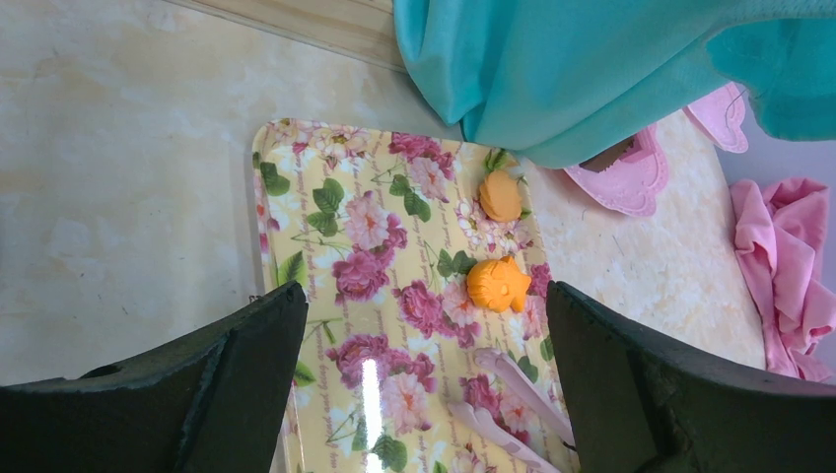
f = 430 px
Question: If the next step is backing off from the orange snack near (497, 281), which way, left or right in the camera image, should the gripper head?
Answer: left

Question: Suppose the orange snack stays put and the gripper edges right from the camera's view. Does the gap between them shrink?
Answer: yes

